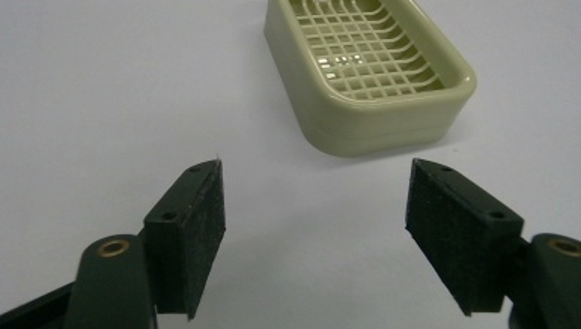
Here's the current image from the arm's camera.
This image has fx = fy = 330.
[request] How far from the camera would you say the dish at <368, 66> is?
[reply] Maybe 18.2 centimeters.
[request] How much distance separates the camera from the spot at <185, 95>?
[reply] About 17.8 centimeters from the camera.
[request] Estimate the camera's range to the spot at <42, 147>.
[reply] It's roughly 15.0 centimeters from the lens.
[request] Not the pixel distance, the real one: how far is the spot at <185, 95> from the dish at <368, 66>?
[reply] Just about 10.2 centimeters.
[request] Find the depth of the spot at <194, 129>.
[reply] The depth is 16.6 centimeters.
